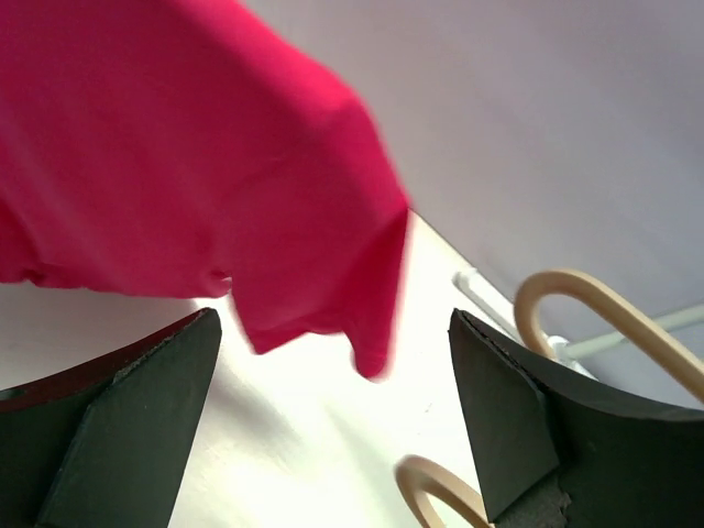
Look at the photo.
In this image, the depth of the spot at x=233, y=490 is roughly 16.7 inches.
In this image, the depth of the spot at x=531, y=200 is roughly 21.5 inches.
In this image, the depth of the spot at x=117, y=455 is roughly 3.3 inches.
In this image, the depth of the spot at x=103, y=421 is roughly 3.1 inches.
In this image, the depth of the spot at x=517, y=87 is roughly 18.8 inches.
In this image, the depth of the spot at x=70, y=297 is roughly 17.5 inches.
Along the camera's viewing axis, the spot at x=24, y=367 is 16.0 inches out.
